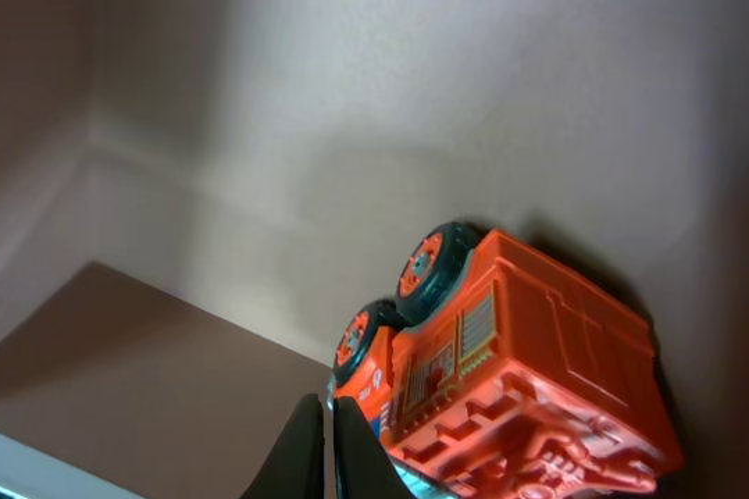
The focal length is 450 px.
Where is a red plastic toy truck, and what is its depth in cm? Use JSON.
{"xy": [494, 367], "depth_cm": 9.1}
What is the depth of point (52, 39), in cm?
12.0
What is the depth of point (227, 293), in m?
0.19
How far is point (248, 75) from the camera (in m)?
0.14
